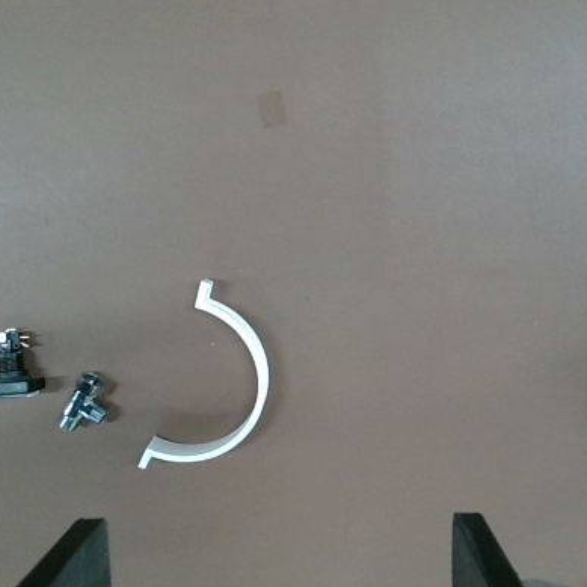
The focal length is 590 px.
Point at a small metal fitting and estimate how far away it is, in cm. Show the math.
Location: (82, 408)
Opposite edges: (72, 397), (106, 413)
Size in pixels = sqrt((106 - 72)**2 + (413 - 397)**2) = 38 px
True size ~ 3.6 cm
Distance = focal length * true size / size in pixels = 590 * 3.6 / 38 = 55.9 cm
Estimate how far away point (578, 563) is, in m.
0.59
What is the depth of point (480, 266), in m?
0.54
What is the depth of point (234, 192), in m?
0.54
